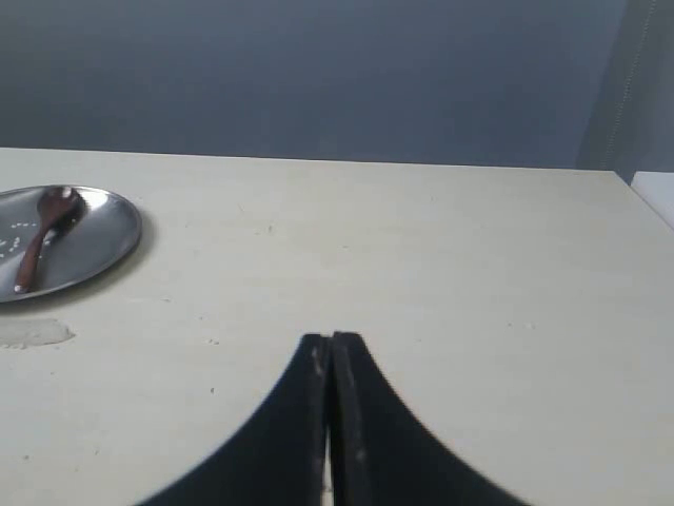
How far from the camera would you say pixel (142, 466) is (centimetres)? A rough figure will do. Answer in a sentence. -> I'd say 32 cm.
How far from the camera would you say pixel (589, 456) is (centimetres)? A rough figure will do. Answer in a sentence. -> I'd say 34 cm.
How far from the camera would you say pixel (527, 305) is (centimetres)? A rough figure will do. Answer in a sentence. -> I'd say 46 cm.
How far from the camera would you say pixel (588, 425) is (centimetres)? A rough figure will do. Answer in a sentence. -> I'd say 36 cm.
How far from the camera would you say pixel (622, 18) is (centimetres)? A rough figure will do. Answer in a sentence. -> I'd say 86 cm.
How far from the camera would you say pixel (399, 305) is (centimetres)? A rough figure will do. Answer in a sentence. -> I'd say 45 cm.
